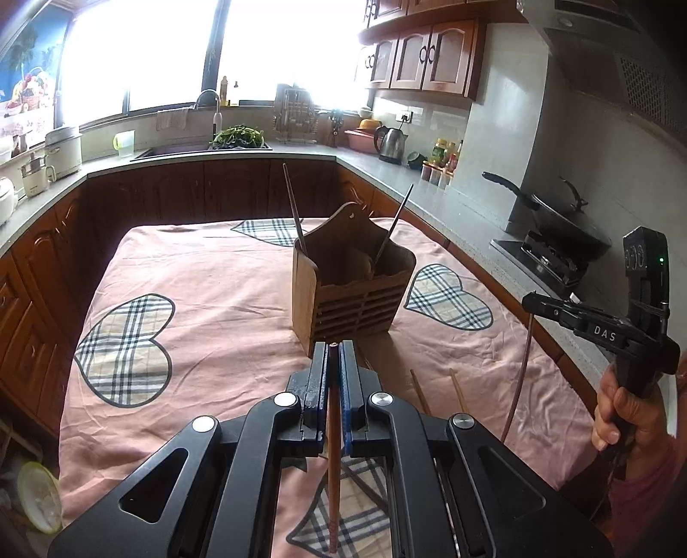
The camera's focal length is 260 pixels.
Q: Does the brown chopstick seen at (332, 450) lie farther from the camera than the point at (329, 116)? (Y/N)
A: N.
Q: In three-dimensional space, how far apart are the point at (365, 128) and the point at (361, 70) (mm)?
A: Estimated: 472 mm.
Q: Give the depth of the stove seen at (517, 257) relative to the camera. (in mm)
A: Somewhere near 601 mm.
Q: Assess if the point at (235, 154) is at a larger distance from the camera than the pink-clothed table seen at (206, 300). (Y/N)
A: Y.
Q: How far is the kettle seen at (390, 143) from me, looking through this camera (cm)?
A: Somewhere near 144.3 cm.
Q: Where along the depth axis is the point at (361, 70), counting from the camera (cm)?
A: 144.2 cm from the camera.
